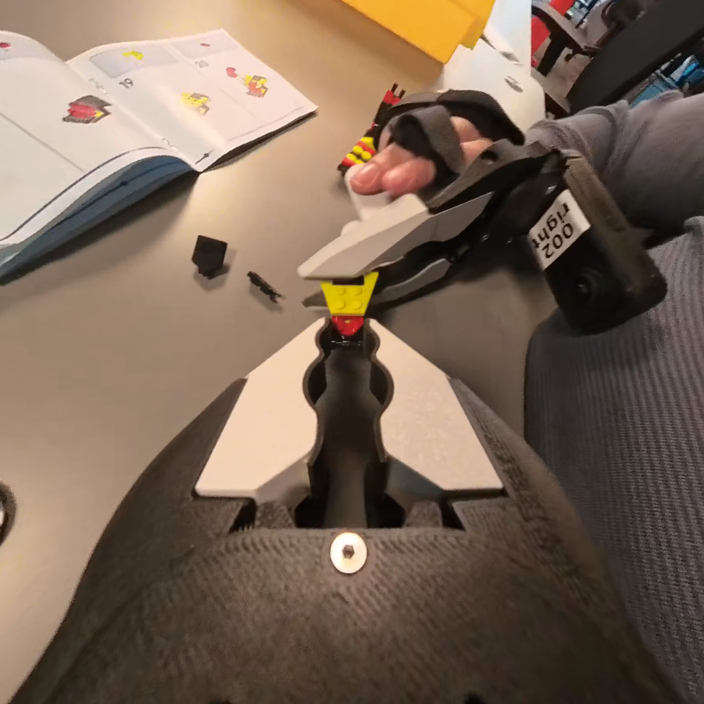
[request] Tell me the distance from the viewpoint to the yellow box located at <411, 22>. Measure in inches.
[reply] Approximately 14.1 in.
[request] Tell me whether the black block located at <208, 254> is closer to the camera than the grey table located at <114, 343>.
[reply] no
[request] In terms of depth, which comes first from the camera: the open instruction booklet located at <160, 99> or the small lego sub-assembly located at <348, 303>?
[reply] The small lego sub-assembly sits closer.
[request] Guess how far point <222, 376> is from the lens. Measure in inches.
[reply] The depth is 5.9 in.
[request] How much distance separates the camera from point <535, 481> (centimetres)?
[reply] It's 6.5 cm away.
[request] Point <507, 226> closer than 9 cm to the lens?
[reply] no
